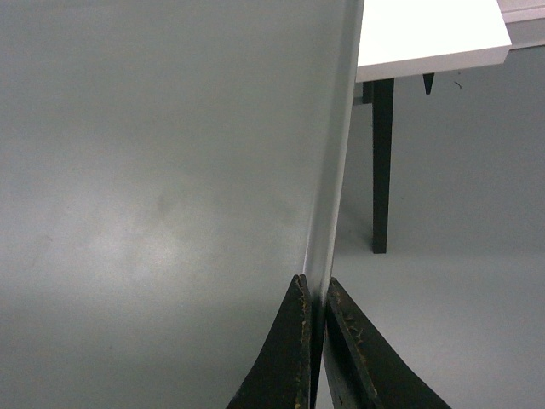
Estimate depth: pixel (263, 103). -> 13.6 cm.
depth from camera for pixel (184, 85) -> 14.6 cm.
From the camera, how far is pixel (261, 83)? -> 13.9 cm.
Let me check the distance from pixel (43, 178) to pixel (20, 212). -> 1.6 cm.
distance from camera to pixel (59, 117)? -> 15.3 cm.
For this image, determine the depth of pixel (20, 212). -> 13.8 cm.
